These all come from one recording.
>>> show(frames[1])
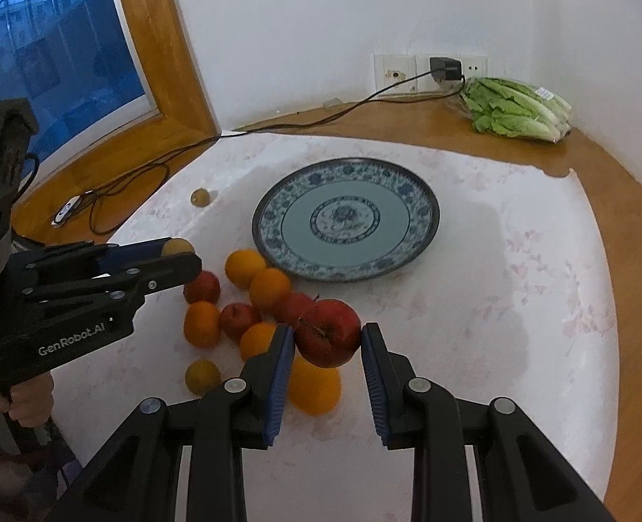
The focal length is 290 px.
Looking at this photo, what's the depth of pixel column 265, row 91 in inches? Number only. 18.7
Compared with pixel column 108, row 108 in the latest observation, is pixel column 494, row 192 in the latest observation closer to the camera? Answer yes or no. yes
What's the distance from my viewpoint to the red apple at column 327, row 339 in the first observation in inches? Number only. 4.5
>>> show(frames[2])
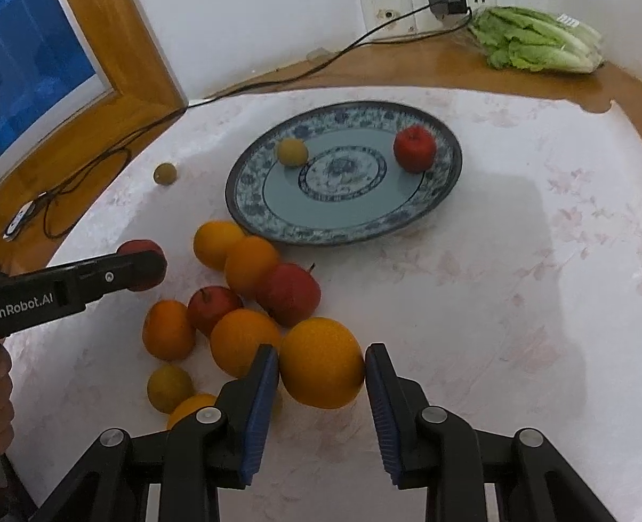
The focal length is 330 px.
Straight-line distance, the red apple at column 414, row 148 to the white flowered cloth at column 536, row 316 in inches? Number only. 5.0
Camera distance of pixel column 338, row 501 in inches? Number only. 4.5
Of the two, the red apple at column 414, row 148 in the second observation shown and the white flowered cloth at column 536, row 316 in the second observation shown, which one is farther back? red apple
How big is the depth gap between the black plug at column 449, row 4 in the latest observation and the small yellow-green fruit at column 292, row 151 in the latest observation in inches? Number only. 4.5
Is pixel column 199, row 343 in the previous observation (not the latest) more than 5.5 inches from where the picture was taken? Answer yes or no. yes
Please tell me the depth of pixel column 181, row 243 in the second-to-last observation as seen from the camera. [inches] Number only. 6.7
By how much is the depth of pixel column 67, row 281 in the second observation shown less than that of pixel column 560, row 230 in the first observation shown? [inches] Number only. 4.3
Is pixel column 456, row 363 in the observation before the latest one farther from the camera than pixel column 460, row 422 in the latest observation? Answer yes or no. yes
